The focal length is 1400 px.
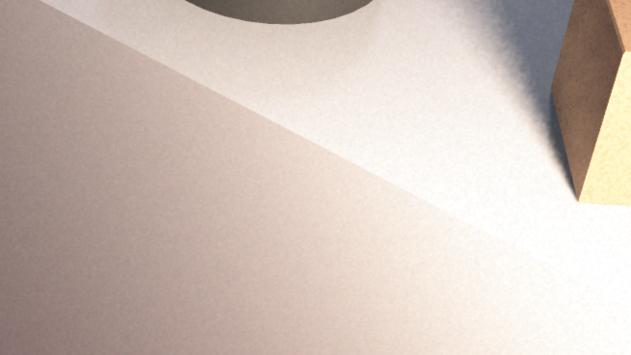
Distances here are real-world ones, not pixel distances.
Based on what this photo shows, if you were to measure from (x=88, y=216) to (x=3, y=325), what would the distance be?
4.88 inches

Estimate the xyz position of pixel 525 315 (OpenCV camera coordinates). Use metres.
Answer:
(0.074, 0.048, 0.493)

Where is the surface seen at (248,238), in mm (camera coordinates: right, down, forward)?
(-27, 24, 561)

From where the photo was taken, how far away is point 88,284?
646 millimetres

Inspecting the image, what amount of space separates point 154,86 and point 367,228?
0.103 metres

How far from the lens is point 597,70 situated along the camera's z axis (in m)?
0.486

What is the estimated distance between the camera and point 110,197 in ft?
1.974

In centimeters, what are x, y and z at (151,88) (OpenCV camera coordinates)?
(-6.4, -3.5, 54.9)

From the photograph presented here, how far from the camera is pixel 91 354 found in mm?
676

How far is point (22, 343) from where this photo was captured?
709 millimetres

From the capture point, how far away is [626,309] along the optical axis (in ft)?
1.524

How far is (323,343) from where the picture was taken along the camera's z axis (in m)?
0.567

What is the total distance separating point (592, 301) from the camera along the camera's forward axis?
0.472m

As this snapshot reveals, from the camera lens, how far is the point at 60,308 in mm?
671
